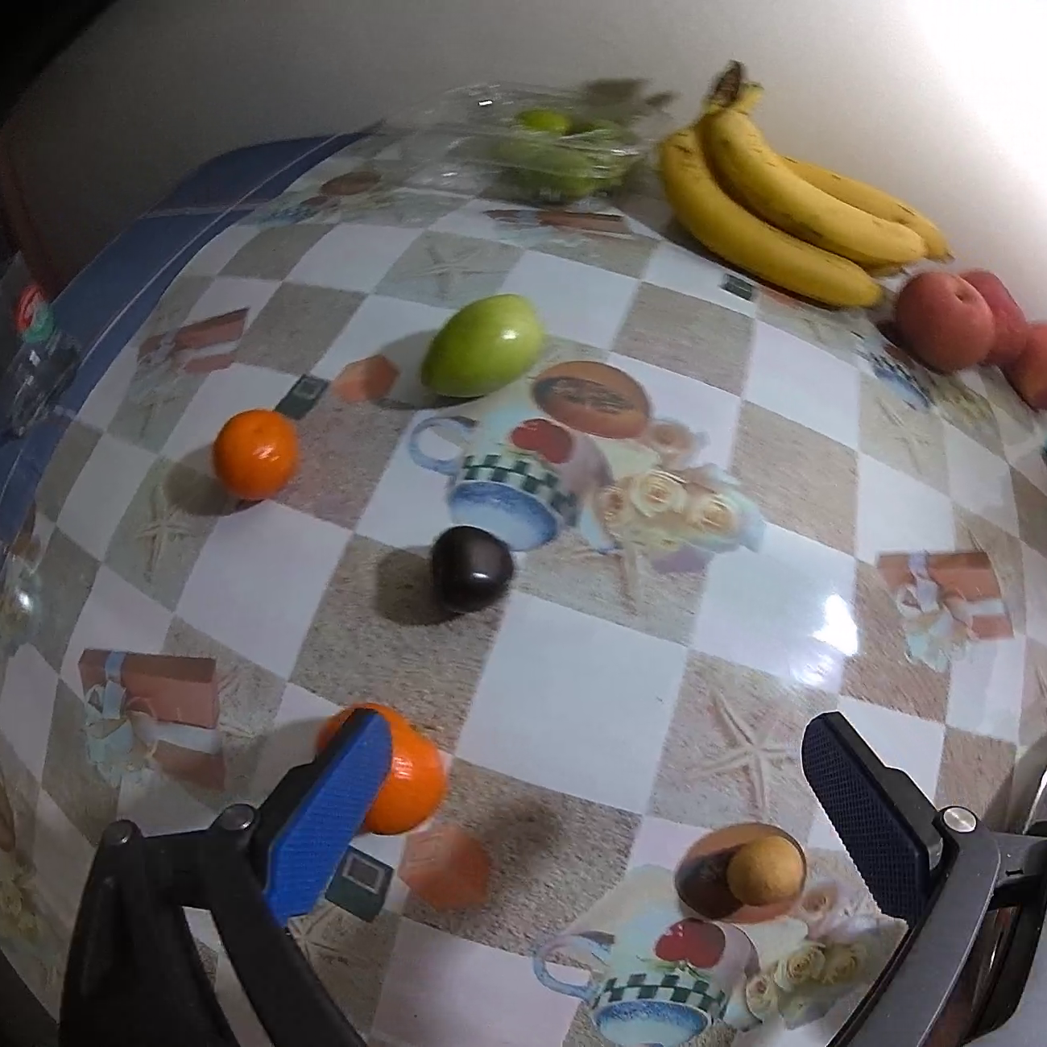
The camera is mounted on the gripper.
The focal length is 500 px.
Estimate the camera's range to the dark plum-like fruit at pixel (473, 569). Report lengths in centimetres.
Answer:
15.5 centimetres.
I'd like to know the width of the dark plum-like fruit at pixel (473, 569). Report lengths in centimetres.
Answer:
2.8 centimetres.
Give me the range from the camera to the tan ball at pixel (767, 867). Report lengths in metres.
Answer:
0.132 metres.
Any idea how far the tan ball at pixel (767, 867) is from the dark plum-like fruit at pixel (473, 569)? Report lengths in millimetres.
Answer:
137 millimetres.
